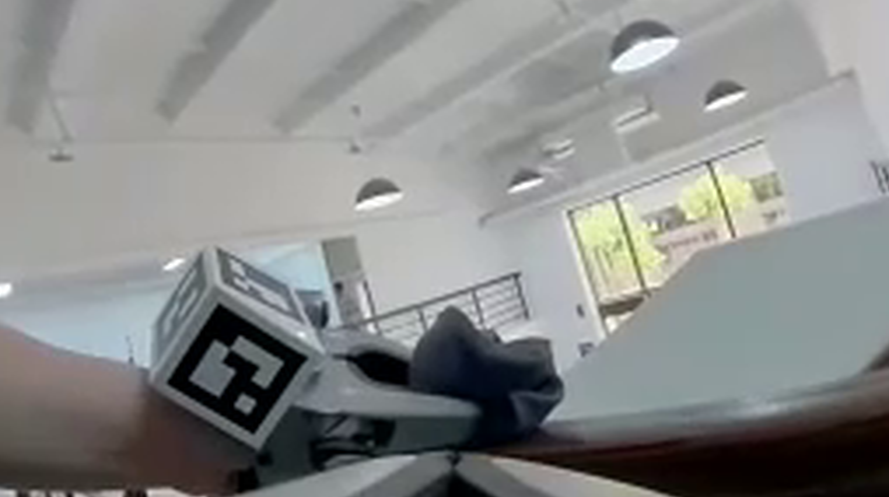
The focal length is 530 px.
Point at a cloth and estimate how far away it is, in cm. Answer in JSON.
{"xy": [516, 383], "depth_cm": 31.0}
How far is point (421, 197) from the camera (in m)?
6.237
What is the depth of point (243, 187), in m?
5.328
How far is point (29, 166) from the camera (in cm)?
411.3
